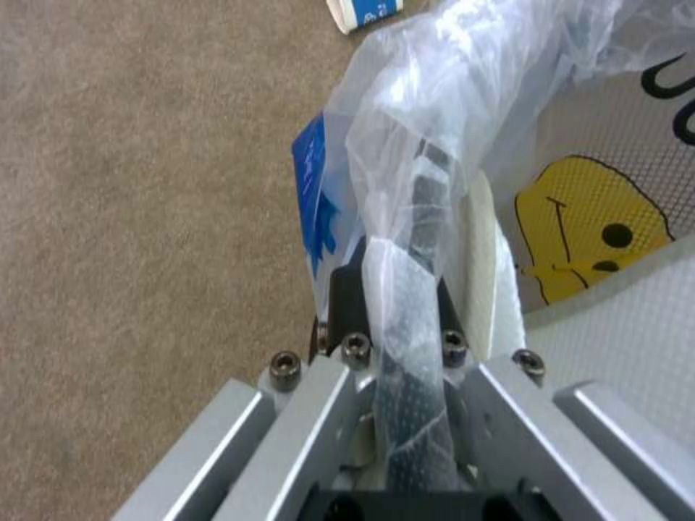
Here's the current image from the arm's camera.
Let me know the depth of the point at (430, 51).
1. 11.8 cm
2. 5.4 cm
1
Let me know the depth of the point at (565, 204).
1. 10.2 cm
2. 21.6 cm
2
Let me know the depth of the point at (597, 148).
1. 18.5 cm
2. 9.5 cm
1
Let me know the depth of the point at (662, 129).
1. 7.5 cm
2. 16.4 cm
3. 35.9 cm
2
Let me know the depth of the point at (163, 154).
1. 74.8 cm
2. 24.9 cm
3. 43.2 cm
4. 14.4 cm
3
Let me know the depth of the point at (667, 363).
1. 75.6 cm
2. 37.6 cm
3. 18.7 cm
3
